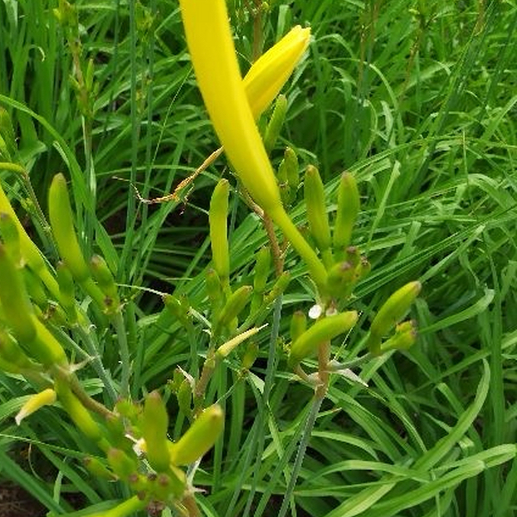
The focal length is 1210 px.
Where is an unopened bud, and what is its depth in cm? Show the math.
Position in the image: (65, 228)
Opposite edges: (53, 177), (78, 281)
Apparent size = sqrt((78 - 53)^2 + (281 - 177)^2) = 107 px
Actual size: about 5.4 cm
Distance = focal length * actual size / apparent size = 1210 * 5.4 / 107 = 61.1 cm
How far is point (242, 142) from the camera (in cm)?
54.7
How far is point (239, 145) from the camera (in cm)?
54.8
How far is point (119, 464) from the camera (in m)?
0.568
